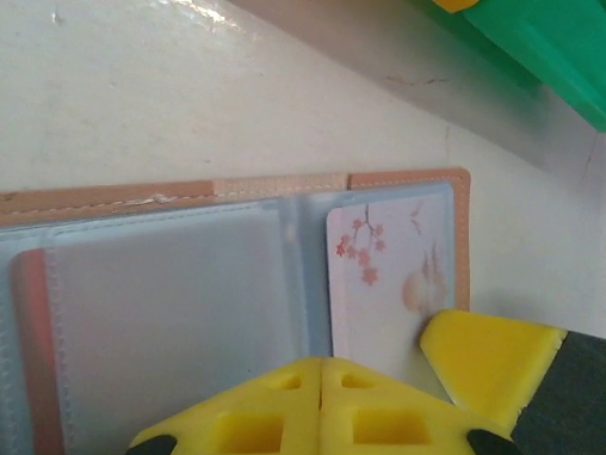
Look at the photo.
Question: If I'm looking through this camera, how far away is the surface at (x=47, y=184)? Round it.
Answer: 0.09 meters

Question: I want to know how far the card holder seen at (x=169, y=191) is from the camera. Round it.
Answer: 0.11 meters

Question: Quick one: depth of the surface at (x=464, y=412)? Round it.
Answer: 0.07 meters

